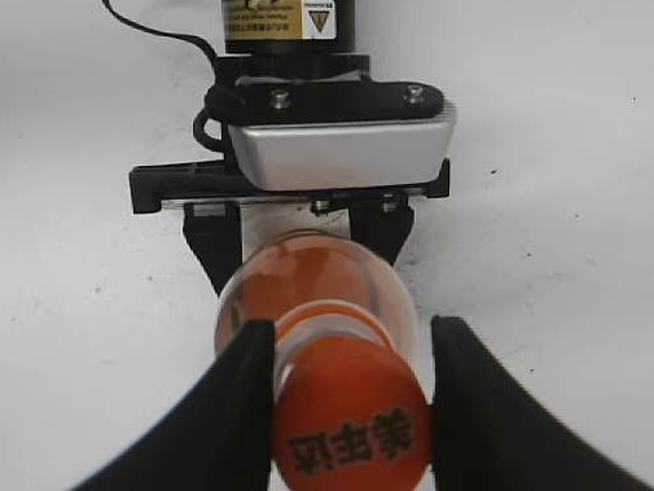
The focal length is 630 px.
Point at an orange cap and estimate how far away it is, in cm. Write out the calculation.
Position in the image: (351, 425)
Edges: (273, 428), (429, 428)
Span in the image = 429 − 273 = 156 px
Real span ≈ 2.5 cm
Distance from the camera = focal length × real span ÷ span in the image = 630 × 2.5 ÷ 156 = 10.1 cm
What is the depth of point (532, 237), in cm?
36.2
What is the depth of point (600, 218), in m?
0.36
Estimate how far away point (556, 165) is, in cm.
36.2
